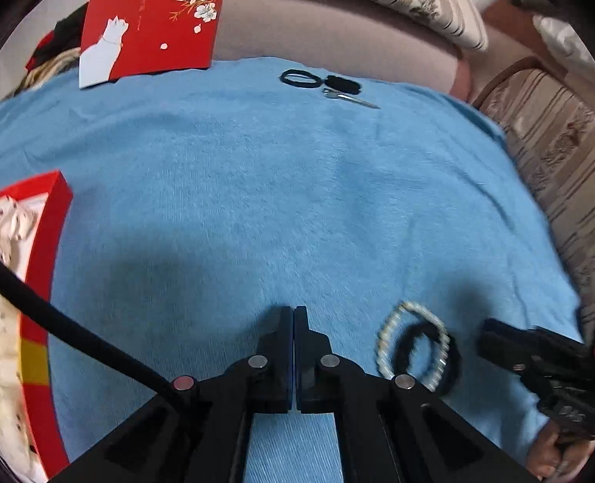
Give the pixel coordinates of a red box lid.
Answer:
(148, 31)

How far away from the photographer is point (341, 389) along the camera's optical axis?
0.204ft

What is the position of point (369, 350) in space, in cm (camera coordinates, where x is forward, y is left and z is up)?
(12.8, -4.4, -6.5)

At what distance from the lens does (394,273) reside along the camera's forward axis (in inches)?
6.26

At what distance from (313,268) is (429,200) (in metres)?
0.148

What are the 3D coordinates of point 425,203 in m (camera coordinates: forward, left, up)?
(0.204, -0.123, 0.037)

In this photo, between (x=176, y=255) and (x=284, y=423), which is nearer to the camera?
(x=284, y=423)

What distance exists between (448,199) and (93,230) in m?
0.324

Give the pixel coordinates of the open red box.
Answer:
[44, 264]

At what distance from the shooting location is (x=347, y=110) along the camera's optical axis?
10.02 inches

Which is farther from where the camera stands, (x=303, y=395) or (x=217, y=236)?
(x=217, y=236)

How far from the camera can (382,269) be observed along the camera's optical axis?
0.519ft

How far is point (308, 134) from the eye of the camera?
0.681 ft

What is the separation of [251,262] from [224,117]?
148 millimetres

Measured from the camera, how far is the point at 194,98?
0.679 ft

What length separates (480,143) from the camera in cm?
35.5

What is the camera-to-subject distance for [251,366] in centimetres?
7.4

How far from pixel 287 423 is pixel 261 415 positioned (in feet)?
0.048

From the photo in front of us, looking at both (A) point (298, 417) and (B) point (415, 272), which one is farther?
(B) point (415, 272)
